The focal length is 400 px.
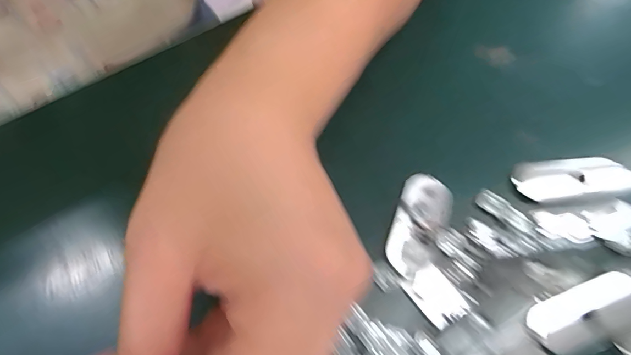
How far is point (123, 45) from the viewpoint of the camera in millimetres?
223

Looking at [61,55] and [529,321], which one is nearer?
[529,321]

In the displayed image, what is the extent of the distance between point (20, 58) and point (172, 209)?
0.167 metres

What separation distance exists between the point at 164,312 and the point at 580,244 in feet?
0.593

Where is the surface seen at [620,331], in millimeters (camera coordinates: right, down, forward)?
(123, 63, 174)

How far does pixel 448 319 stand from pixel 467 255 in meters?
0.030

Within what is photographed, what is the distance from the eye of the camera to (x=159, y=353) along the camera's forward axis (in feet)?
0.346

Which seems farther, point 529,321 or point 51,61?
point 51,61

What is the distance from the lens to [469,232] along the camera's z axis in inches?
7.58

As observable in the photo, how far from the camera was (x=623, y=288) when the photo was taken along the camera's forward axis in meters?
0.182

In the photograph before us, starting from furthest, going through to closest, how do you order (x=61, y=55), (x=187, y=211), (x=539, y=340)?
(x=61, y=55)
(x=539, y=340)
(x=187, y=211)

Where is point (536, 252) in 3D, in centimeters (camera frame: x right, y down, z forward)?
(9.8, 3.4, 18.9)

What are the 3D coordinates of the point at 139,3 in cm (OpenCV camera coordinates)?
(-9.3, -9.2, 20.8)

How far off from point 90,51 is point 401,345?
218mm

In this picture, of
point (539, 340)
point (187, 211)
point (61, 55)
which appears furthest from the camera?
point (61, 55)

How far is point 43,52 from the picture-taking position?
20.4 cm

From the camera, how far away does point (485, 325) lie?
176mm

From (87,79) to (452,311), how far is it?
0.767ft

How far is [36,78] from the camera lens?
0.215 metres

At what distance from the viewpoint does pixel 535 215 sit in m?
0.195

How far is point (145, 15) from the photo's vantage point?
0.216 m
